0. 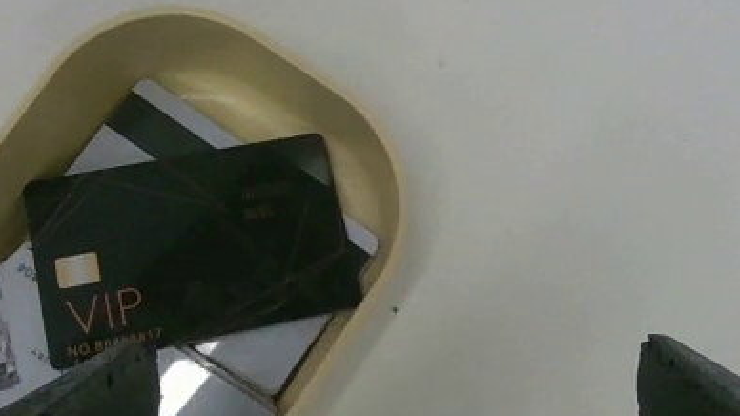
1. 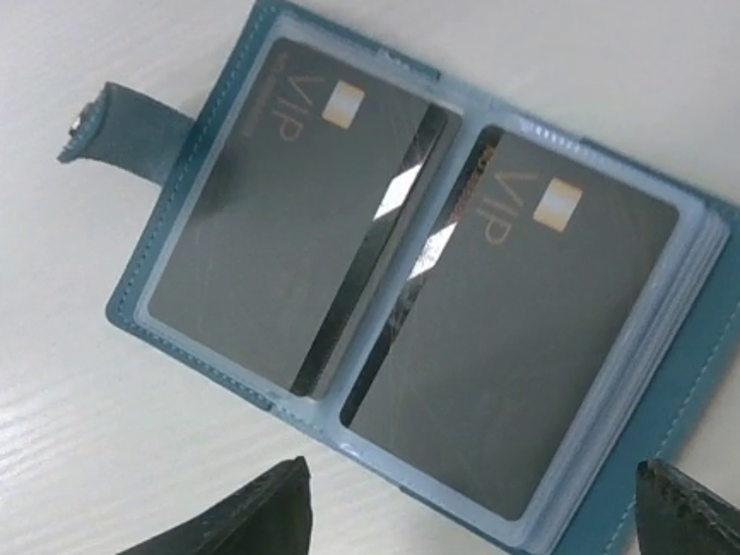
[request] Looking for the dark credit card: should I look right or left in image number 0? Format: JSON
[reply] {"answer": "left"}
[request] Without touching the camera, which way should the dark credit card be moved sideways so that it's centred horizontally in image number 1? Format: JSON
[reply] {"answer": "left"}
